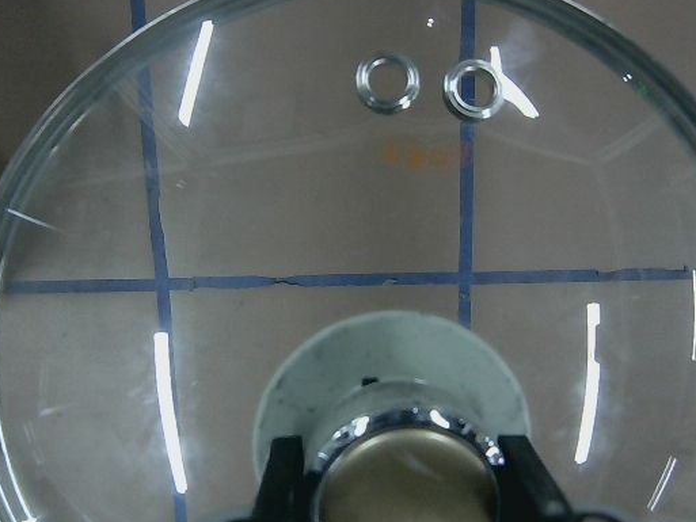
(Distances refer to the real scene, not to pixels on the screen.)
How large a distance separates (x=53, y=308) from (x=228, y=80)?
214mm

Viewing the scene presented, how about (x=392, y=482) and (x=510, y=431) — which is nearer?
(x=392, y=482)

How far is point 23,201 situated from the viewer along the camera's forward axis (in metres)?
0.177

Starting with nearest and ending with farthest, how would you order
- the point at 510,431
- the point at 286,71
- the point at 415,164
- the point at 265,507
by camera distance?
the point at 265,507
the point at 510,431
the point at 286,71
the point at 415,164

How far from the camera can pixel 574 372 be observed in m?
0.483

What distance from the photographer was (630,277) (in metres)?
0.471

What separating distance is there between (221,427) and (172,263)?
0.136 meters

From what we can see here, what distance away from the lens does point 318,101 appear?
447 millimetres

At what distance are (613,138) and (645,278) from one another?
108mm

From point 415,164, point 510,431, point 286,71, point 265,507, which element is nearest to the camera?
point 265,507

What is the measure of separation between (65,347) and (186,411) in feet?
0.336

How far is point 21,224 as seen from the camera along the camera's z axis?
0.179 metres

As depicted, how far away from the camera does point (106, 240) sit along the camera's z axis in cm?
46.9

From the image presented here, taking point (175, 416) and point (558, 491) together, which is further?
point (175, 416)

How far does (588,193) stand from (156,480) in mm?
398

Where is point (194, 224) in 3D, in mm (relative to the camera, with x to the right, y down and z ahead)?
(-115, -28, 473)

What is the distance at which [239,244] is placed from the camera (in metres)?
0.482

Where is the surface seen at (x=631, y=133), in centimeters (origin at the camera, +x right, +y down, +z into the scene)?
(19.6, -8.8, 43.3)

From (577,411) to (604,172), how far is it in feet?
0.581

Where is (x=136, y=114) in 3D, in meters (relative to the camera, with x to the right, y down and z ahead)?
(-0.147, -0.102, 0.437)

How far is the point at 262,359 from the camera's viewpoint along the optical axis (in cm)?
49.8

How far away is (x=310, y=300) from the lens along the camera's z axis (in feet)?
1.625
